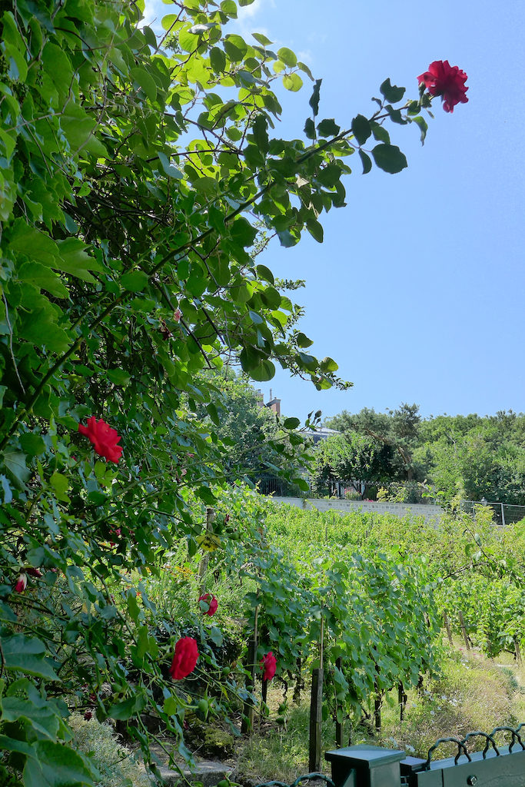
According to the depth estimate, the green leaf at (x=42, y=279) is 1.33 m from the camera.
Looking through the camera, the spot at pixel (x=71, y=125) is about 1.50 m away.
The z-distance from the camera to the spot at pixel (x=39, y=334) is 1.38 m.
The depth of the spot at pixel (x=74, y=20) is 1.64 m.
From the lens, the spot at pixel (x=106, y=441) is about 1.86 m away.
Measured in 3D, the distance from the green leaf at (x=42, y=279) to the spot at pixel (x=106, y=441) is 0.61 m.
